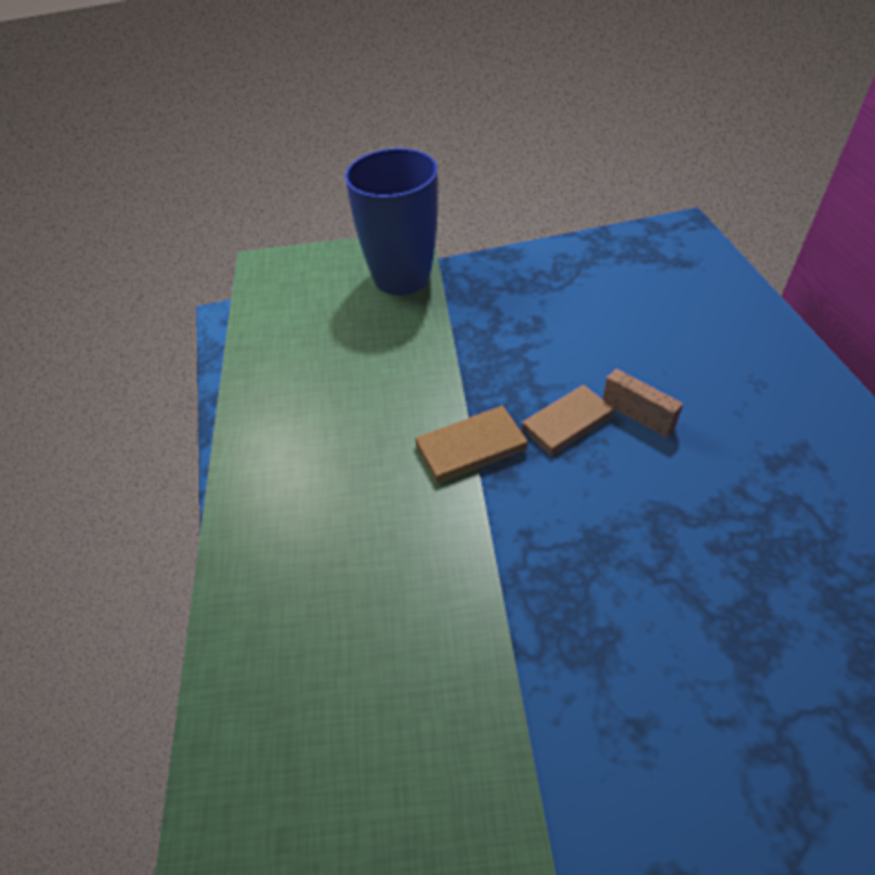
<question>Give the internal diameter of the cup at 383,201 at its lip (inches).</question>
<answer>3 inches.</answer>
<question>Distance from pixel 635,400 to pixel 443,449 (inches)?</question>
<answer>6 inches.</answer>
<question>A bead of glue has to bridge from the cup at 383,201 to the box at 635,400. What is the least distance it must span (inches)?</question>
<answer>9 inches.</answer>
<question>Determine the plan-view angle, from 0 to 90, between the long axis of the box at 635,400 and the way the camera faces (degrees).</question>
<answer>44 degrees.</answer>
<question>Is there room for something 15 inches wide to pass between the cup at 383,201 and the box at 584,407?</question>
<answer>No.</answer>
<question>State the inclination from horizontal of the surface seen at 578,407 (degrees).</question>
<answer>0 degrees.</answer>
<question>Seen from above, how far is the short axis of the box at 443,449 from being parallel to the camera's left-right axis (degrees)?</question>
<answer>69 degrees.</answer>
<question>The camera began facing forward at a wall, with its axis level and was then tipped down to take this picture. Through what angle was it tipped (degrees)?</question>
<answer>50 degrees.</answer>
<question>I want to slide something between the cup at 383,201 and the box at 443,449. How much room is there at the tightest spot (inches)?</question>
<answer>7 inches.</answer>
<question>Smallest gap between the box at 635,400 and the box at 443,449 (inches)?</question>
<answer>3 inches.</answer>
